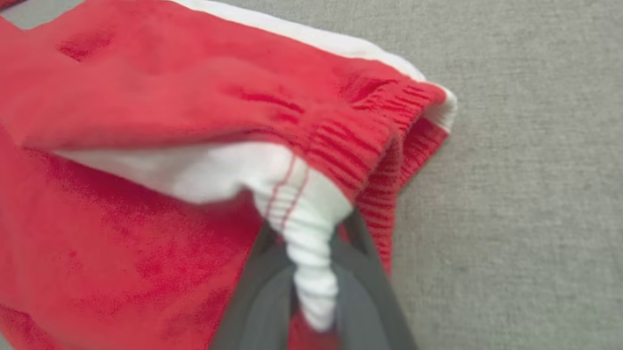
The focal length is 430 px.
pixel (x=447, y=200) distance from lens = 15 cm
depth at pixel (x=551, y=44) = 18 cm
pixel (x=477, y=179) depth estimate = 15 cm
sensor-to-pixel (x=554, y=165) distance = 14 cm
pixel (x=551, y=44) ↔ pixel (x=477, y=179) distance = 8 cm
